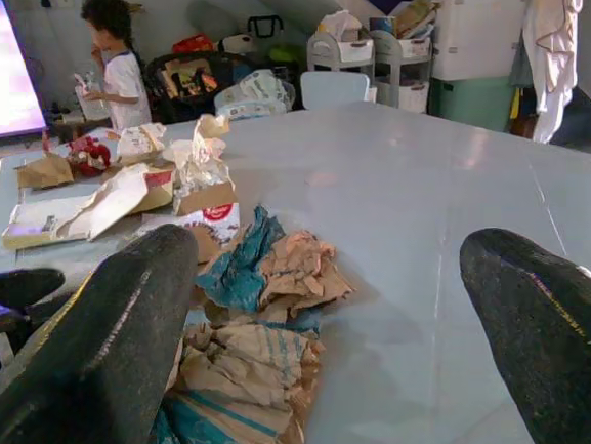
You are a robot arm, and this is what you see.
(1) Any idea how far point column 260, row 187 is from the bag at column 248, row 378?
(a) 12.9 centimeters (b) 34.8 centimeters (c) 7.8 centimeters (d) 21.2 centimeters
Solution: b
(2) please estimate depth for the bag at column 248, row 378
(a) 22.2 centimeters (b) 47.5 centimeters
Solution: a
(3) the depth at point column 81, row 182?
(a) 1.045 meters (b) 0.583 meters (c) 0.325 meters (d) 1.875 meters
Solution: b
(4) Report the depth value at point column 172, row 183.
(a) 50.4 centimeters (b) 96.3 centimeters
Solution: a
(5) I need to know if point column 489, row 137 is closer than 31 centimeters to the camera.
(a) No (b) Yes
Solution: a
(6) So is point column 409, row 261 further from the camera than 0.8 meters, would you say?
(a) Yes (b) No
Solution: b
